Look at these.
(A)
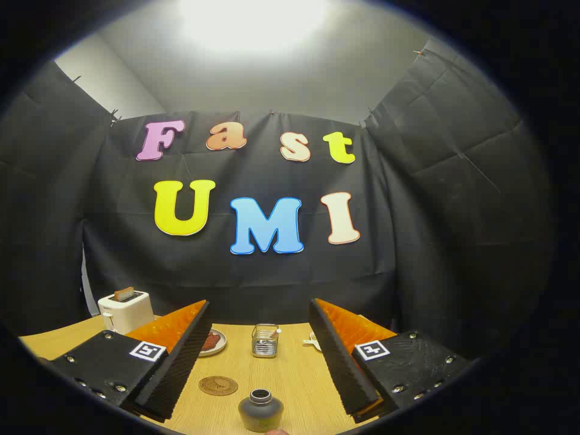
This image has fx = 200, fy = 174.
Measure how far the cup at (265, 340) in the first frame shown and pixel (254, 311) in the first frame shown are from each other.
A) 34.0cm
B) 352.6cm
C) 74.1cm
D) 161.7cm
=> A
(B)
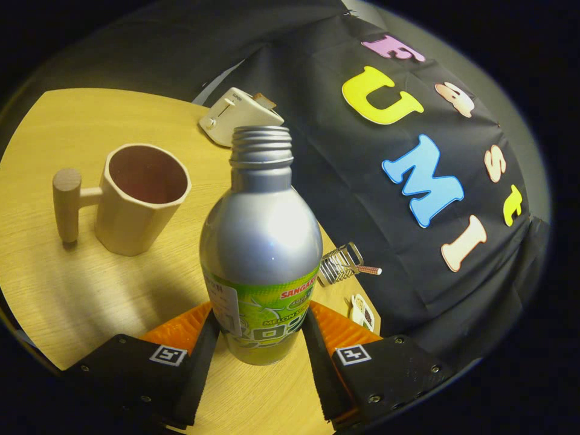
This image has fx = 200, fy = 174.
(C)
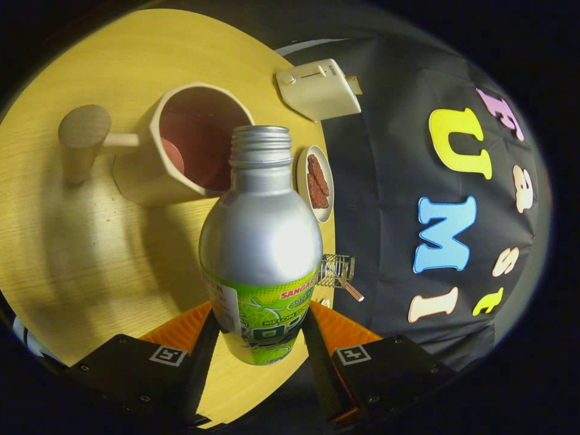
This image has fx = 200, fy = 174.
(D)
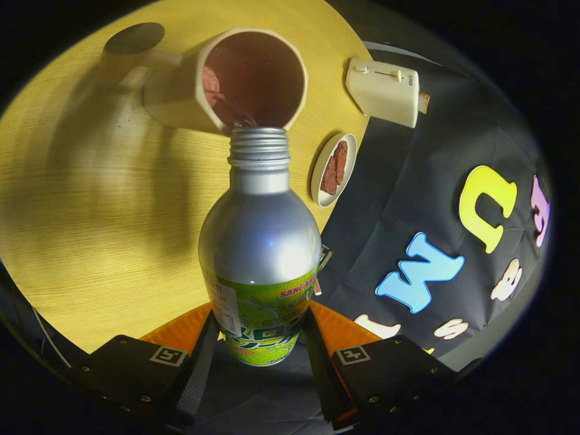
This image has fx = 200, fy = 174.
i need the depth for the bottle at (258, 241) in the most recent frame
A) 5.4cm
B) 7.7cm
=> B
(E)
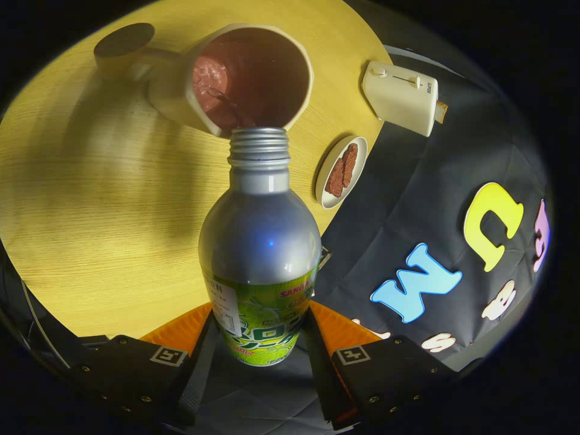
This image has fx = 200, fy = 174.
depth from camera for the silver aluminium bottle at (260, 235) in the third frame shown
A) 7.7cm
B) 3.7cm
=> A
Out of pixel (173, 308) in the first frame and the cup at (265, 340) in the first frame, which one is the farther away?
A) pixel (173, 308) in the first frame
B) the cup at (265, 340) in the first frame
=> A
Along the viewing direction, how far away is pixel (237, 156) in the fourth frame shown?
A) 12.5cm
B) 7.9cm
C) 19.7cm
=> B
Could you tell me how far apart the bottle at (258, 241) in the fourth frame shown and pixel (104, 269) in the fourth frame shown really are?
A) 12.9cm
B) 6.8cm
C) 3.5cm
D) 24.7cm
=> D
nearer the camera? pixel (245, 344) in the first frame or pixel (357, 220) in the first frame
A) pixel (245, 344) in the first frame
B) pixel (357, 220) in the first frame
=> A
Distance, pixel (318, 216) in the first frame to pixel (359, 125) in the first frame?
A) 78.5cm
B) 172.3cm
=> A
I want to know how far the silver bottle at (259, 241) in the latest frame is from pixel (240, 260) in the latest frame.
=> 1.2cm
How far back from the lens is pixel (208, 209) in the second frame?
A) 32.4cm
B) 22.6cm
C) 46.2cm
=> A
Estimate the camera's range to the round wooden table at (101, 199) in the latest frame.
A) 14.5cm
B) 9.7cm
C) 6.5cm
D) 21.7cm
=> A
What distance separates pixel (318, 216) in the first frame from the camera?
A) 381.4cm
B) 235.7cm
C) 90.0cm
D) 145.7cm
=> C
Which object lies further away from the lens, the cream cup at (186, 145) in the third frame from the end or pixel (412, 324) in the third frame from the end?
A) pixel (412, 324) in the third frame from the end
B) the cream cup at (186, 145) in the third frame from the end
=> A
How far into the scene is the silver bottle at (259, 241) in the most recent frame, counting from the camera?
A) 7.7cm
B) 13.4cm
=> A
